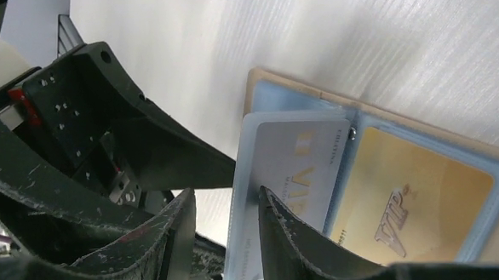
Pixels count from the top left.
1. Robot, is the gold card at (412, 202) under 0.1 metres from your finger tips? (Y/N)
Y.
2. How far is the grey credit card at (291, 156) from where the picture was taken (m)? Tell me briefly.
Roughly 0.148 metres.
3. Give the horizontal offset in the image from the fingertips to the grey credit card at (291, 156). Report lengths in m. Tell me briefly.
Something like 0.029 metres to the right.
